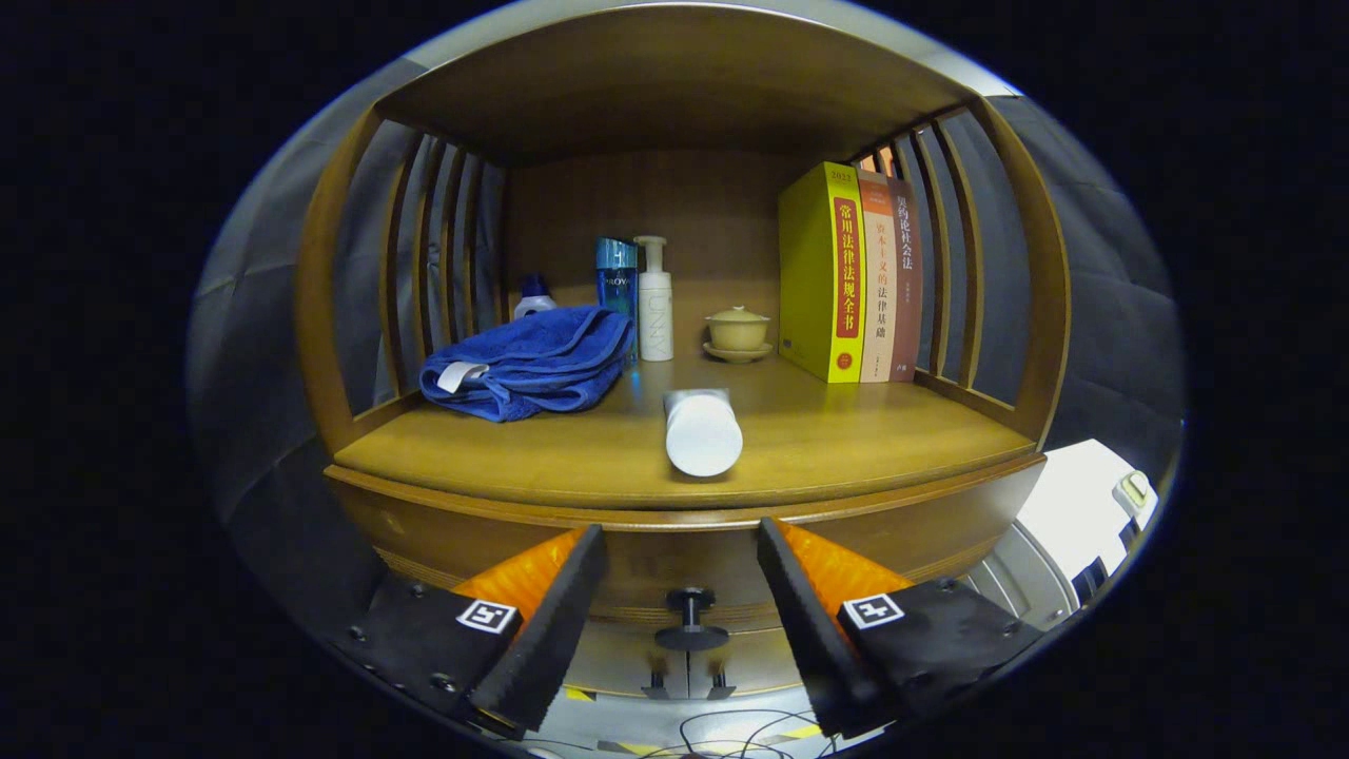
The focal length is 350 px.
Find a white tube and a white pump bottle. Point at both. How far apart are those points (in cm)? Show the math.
White tube: pixel (703, 430), depth: about 17.5 cm
White pump bottle: pixel (655, 302), depth: about 45.4 cm
Offset across the image: about 17.1 cm
Depth offset = 45.4 - 17.5 = 27.9 cm
Straight-line distance = sqrt(offset across the image^2 + depth offset^2) = sqrt(17.1^2 + 27.9^2) = 32.7 cm
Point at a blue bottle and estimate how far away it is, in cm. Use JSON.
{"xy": [616, 275], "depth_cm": 41.4}
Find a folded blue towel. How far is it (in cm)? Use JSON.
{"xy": [532, 362], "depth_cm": 26.8}
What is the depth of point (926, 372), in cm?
33.3
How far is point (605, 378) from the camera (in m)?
0.304
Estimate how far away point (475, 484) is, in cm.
17.1
